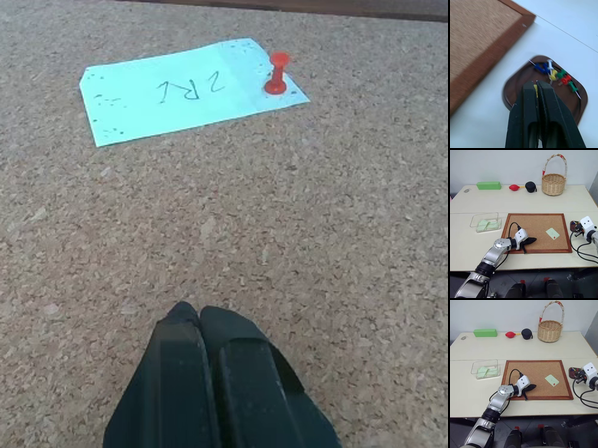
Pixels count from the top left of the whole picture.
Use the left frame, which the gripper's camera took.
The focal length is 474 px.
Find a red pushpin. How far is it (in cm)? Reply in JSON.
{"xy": [277, 75], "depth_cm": 16.5}
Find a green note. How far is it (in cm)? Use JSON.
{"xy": [180, 91], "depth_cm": 17.4}
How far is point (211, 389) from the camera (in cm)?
6.9
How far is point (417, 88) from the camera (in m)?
0.162
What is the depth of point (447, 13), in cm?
19.0
